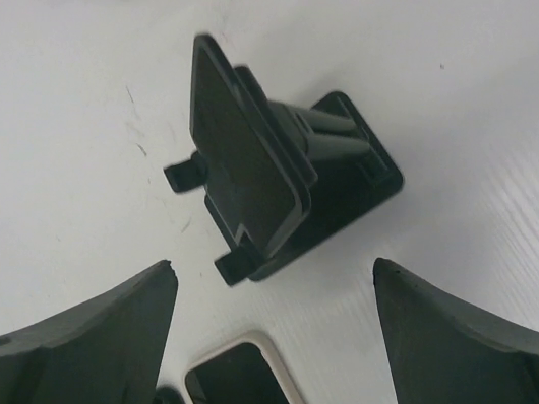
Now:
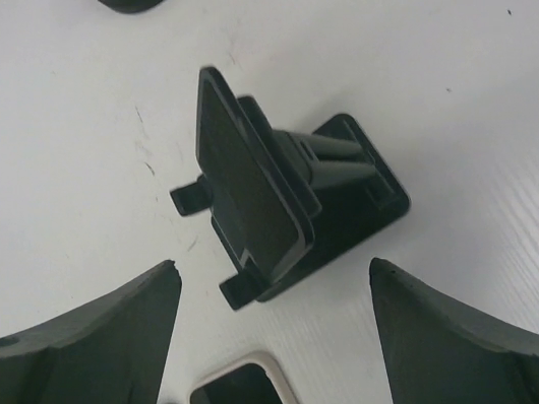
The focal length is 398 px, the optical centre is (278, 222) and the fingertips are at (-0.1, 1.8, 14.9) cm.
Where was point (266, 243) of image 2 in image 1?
[262, 215]
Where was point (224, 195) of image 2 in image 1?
[219, 169]
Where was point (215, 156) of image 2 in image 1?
[209, 129]
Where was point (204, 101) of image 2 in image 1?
[199, 70]
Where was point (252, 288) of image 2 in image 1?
[247, 263]
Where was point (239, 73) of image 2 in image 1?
[232, 51]
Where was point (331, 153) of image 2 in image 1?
[326, 128]
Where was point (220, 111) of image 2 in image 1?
[215, 79]
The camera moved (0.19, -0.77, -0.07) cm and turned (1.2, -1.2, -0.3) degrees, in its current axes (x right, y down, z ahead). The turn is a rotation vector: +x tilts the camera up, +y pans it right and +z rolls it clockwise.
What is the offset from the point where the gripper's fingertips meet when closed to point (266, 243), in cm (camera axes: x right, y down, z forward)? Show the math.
Match in image 1: (262, 215)
Lens distortion: small
Corrected for the turn = (262, 215) rotated by (-1.2, 1.2, 0.3) degrees = (270, 223)
Shift in y = 223 - 243 = -20 px
Pixels from centre = 223 - 222 = 1 px
Depth = (focal length * move down - pixels from centre * move ahead) / shift = (398 * (-0.77) - 1 * (-0.07)) / (-20) = (-306.46 - (-0.07)) / (-20) = -306.39 / (-20) = 15.3 cm
Right of the camera = (x - centre x) * depth / focal length = (266 - 278) * 15.3 / 398 = -0.5 cm
Down from the camera = (y - centre y) * depth / focal length = (243 - 222) * 15.3 / 398 = 0.8 cm
Offset = (right, down, depth) - fingertips = (-0.5, 0.8, 15.3) - (-0.1, 1.8, 14.9) = (-0.4, -1.0, 0.4) cm
Would the fingertips close on that exact spot? maybe
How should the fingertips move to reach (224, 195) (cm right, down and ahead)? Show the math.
Match in image 1: (219, 169)
Lens distortion: small
Corrected for the turn = (219, 169) rotated by (-1.2, 1.2, 0.3) degrees = (228, 177)
Shift in y = 177 - 195 = -18 px
Pixels from centre = 177 - 222 = -45 px
Depth = (focal length * move down - pixels from centre * move ahead) / shift = (398 * (-0.77) - (-45) * (-0.07)) / (-18) = (-306.46 - 3.15) / (-18) = -309.61 / (-18) = 17.2 cm
Right of the camera = (x - centre x) * depth / focal length = (224 - 278) * 17.2 / 398 = -2.3 cm
Down from the camera = (y - centre y) * depth / focal length = (195 - 222) * 17.2 / 398 = -1.2 cm
Offset = (right, down, depth) - fingertips = (-2.3, -1.2, 17.2) - (-0.1, 1.8, 14.9) = (-2.2, -3.0, 2.3) cm
Would the fingertips close on that exact spot? no
